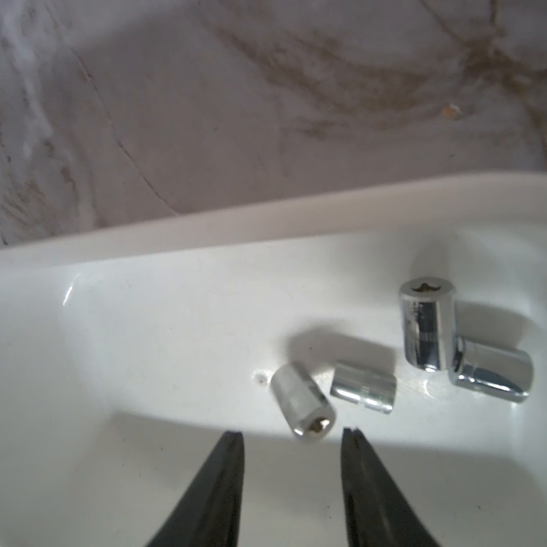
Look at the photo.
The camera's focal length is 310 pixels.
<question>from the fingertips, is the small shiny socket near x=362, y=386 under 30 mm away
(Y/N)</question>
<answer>N</answer>
